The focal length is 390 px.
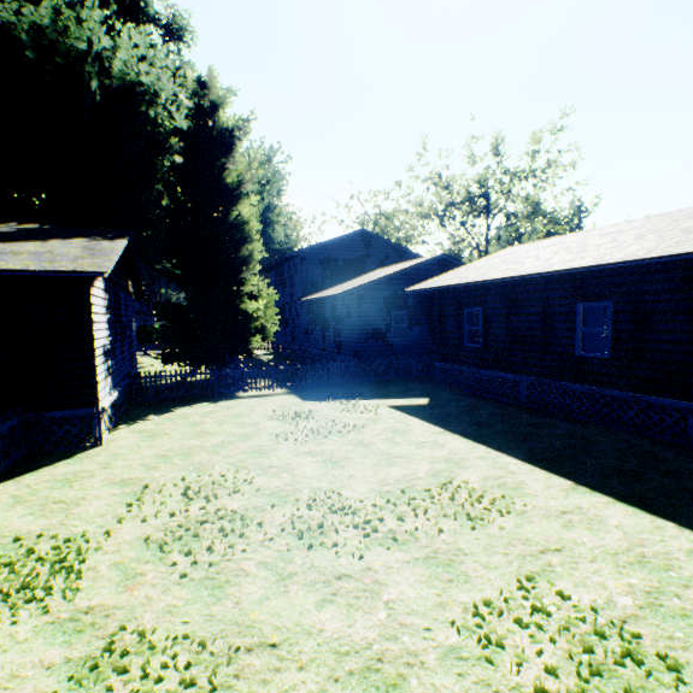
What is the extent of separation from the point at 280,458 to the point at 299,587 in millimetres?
4494

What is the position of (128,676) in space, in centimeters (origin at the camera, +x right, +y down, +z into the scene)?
(-199, 301, 340)

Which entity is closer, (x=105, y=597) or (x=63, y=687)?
(x=63, y=687)

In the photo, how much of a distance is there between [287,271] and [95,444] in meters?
24.5

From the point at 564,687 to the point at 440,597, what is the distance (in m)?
1.37

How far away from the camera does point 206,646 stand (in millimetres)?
3774

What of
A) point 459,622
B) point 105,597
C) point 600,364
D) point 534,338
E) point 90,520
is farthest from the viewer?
point 534,338

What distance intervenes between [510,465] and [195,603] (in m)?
6.70

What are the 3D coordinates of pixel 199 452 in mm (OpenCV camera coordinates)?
(-3698, 2666, 9506)

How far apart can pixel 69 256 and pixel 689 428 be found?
15.9m

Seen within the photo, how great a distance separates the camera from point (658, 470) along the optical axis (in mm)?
8125

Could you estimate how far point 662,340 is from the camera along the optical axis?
32.5 ft

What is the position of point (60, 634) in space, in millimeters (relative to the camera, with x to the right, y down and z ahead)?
(-3034, 3058, 3942)

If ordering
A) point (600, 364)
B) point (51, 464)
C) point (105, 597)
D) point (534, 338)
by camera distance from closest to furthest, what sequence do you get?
1. point (105, 597)
2. point (51, 464)
3. point (600, 364)
4. point (534, 338)

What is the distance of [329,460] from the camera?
348 inches

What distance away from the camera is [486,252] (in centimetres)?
4609

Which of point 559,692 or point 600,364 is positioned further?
point 600,364

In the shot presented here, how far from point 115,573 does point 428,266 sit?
66.2ft

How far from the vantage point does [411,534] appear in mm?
5811

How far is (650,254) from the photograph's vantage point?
29.8 feet

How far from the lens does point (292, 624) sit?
13.4ft

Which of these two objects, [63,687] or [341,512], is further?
[341,512]

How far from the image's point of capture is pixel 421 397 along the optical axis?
1578 centimetres
